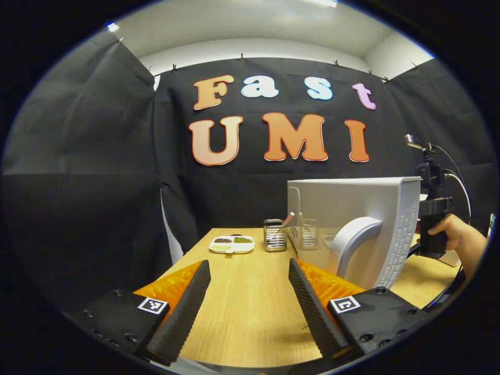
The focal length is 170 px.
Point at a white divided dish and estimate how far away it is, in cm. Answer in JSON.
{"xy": [231, 248], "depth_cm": 55.4}
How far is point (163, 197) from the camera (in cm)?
96.4
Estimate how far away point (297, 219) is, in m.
0.487
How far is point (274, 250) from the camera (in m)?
0.539
